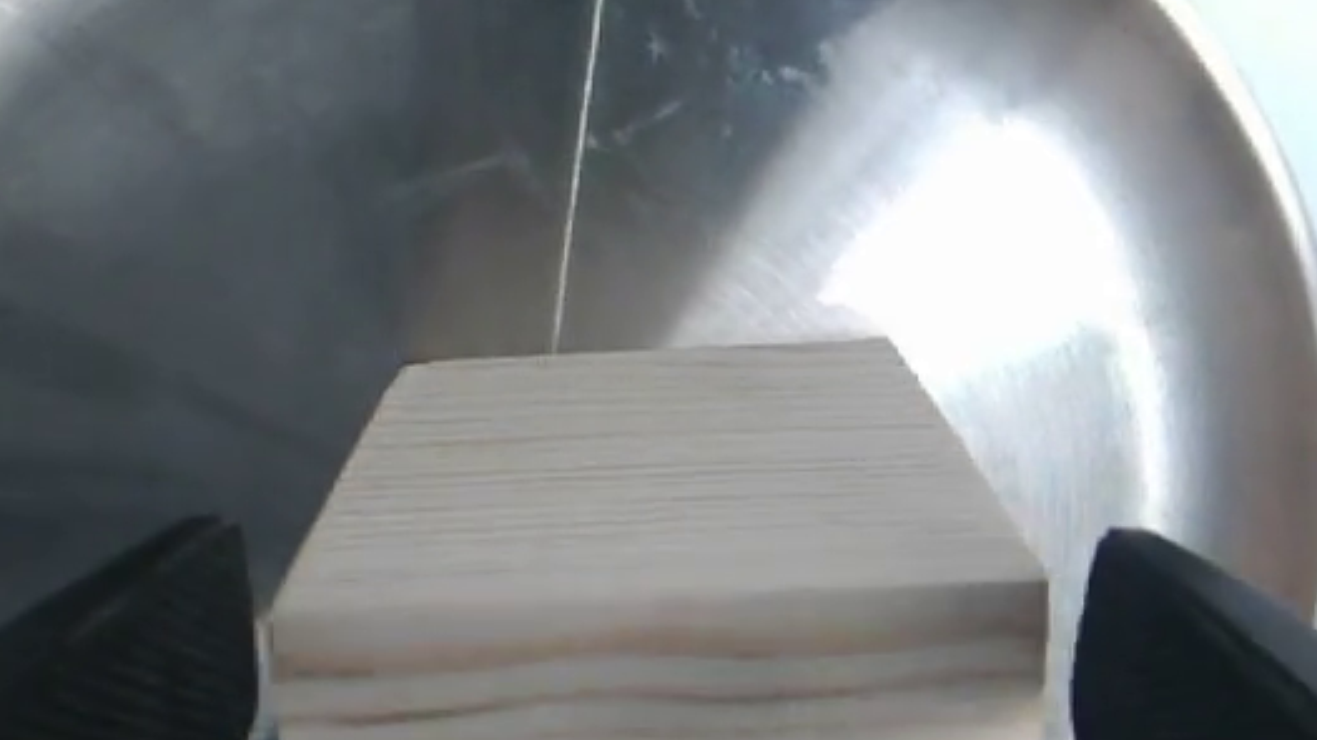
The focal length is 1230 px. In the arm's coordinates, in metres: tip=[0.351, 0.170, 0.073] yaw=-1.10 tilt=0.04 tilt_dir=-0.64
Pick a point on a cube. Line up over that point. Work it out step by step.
Cube: pixel (655, 658)
Spot straight below the gripper: (667, 677)
Error right in the image ≈ -0.002 m
Error up in the image ≈ 0.008 m
Image right, in the arm's axes = (cos(yaw), sin(yaw)) = (cos(-1.10), sin(-1.10)) = (0.454, -0.891)
Image up, in the arm's axes = (-sin(yaw), cos(yaw)) = (0.891, 0.454)
Move = error right * image right + error up * image up = -0.002 * (0.454, -0.891) + 0.008 * (0.891, 0.454) = (0.006, 0.005) m
New position = tip + move = (0.351, 0.170) + (0.006, 0.005) = (0.357, 0.175) m
Distance to move = sqrt(0.006^2 + 0.005^2) = 0.008 m
Lined up before the move (within 0.02 m)? 0.008 < 0.02, so yes
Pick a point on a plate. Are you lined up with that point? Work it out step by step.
Plate: pixel (156, 156)
Spot straight below the gripper: (667, 677)
Error right in the image ≈ -0.071 m
Error up in the image ≈ 0.033 m
Image right, in the arm's axes = (cos(yaw), sin(yaw)) = (cos(-1.10), sin(-1.10)) = (0.454, -0.891)
Image up, in the arm's axes = (-sin(yaw), cos(yaw)) = (0.891, 0.454)
Move = error right * image right + error up * image up = -0.071 * (0.454, -0.891) + 0.033 * (0.891, 0.454) = (-0.003, 0.078) m
New position = tip + move = (0.351, 0.170) + (-0.003, 0.078) = (0.348, 0.248) m
Distance to move = sqrt((-0.003)^2 + 0.078^2) = 0.078 m
Lined up (within 0.02 m)? 0.078 >= 0.02, so no
